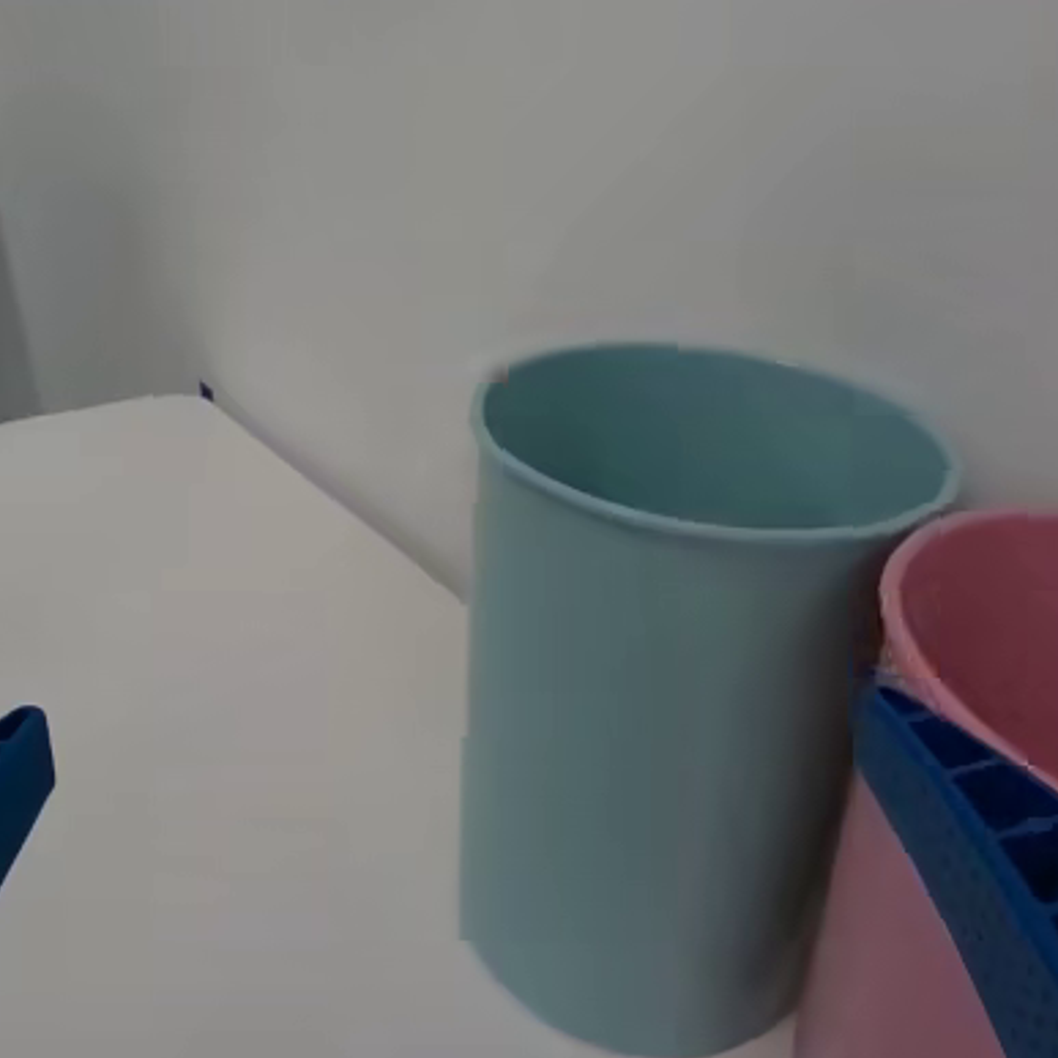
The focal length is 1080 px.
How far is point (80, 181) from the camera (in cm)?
116.5
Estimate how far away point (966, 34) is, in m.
0.361
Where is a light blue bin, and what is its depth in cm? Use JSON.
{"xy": [671, 613], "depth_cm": 31.3}
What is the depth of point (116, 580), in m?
0.667
